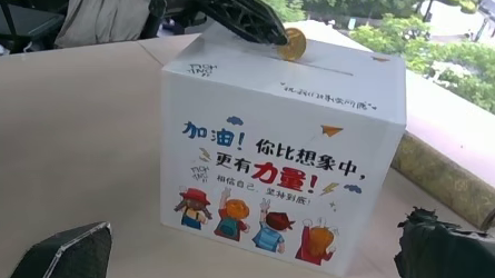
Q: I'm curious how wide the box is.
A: 6.2 inches
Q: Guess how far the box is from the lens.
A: 11.7 inches
